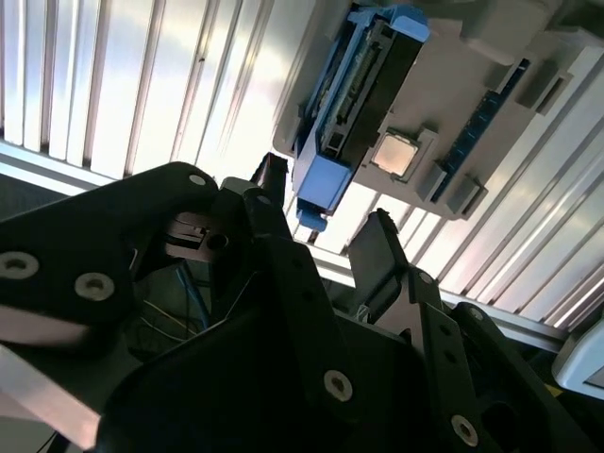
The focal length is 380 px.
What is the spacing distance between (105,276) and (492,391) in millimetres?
101

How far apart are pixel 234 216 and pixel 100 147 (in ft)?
1.01

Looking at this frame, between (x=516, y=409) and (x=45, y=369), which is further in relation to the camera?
(x=516, y=409)

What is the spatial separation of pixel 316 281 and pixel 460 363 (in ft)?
0.13

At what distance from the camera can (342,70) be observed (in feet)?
0.69

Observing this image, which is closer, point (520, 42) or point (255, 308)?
point (255, 308)

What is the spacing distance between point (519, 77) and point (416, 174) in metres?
0.11

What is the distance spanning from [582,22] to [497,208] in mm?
175

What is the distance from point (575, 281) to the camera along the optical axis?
1.439ft

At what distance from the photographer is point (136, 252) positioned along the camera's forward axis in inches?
3.39

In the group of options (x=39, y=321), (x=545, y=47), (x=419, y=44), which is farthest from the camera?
(x=545, y=47)

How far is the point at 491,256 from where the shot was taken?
422mm

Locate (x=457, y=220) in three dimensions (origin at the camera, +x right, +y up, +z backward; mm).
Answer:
(164, 3, -390)

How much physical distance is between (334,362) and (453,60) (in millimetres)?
313

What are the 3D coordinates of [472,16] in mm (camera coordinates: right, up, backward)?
(83, 100, -179)

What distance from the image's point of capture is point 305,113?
0.32 metres

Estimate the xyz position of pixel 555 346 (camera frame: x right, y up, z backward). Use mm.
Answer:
(335, -162, -486)

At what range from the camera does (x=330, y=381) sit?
0.07m

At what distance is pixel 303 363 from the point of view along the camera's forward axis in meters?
0.07

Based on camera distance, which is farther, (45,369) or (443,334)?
(443,334)

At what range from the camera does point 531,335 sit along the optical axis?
0.48 meters

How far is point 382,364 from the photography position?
0.286 ft

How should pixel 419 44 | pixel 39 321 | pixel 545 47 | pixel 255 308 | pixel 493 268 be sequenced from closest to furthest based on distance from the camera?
pixel 39 321, pixel 255 308, pixel 419 44, pixel 545 47, pixel 493 268
